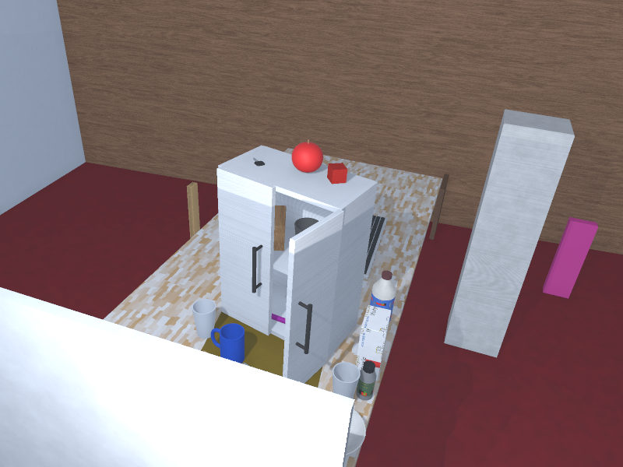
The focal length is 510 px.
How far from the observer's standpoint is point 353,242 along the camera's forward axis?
4.218ft

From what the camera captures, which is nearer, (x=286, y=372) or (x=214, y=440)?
(x=214, y=440)

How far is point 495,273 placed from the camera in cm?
251.8

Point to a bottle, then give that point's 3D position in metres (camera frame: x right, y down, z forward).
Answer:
(366, 381), at (0.136, 0.367, 1.261)

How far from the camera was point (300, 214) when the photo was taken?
58.00 inches

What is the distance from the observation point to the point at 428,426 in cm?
234.8

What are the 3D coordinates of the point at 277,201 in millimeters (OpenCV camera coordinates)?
(-100, -95, 1500)

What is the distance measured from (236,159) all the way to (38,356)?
2.254ft

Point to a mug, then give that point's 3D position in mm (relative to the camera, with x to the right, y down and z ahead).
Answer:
(230, 345), at (-209, 292, 1324)

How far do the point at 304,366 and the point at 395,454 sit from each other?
3.867 ft

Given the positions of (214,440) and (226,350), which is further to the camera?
(226,350)

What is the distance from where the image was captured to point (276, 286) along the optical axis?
1649 millimetres

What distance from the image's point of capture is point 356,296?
144.2 cm

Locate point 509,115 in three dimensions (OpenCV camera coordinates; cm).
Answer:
(88.3, -52.6, 226.9)

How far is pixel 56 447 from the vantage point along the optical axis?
3.294ft

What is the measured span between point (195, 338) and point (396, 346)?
1590 millimetres

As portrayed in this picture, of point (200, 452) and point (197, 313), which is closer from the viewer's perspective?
point (200, 452)

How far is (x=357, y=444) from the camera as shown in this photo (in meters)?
1.161

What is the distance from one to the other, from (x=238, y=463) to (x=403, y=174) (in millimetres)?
1892

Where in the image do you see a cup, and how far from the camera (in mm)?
[345,375], 1284 mm

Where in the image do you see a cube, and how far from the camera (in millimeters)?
[337,173], 1250 millimeters
